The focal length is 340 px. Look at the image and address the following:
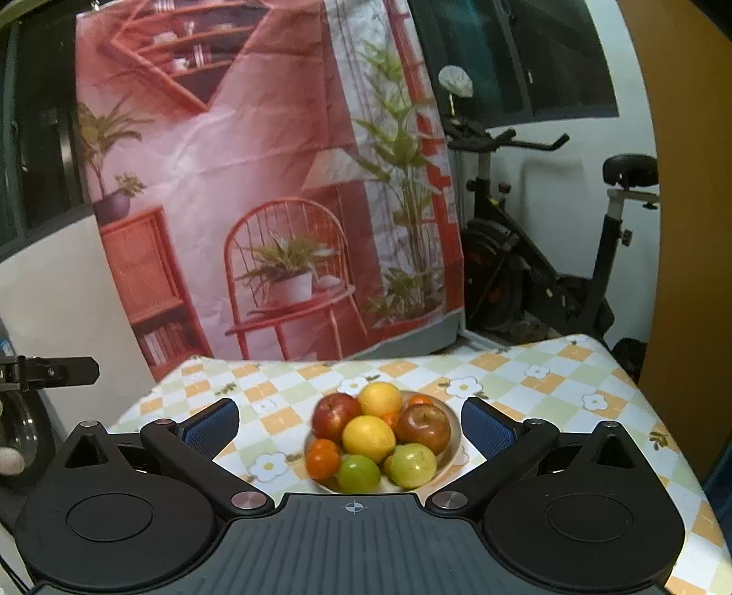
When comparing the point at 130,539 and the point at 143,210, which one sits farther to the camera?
the point at 143,210

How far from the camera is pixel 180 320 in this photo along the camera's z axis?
92.7 cm

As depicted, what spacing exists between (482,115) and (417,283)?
1.049m

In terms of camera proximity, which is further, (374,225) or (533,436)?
(374,225)

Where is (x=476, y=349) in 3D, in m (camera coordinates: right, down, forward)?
(0.560, 0.129, 1.449)

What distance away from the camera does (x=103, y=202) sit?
2.401ft

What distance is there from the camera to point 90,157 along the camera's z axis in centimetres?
67.2

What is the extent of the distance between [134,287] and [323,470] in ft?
2.682

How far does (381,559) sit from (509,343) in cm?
148.5

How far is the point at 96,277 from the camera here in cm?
102.0

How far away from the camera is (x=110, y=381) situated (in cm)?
112.4

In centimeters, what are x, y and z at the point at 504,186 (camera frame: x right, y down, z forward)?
(57.9, -50.7, 112.5)

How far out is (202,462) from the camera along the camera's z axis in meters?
0.068

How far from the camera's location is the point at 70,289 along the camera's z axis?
97.1cm

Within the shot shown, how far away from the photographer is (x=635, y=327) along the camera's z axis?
100.1 cm

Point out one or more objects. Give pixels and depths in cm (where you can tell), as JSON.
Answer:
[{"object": "printed backdrop", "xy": [275, 206], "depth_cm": 97.7}, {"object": "shallow pale bowl", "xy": [456, 434]}, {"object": "checkered tablecloth", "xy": [526, 403], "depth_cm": 41.3}]

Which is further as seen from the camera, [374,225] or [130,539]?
[374,225]

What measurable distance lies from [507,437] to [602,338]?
1.234 metres
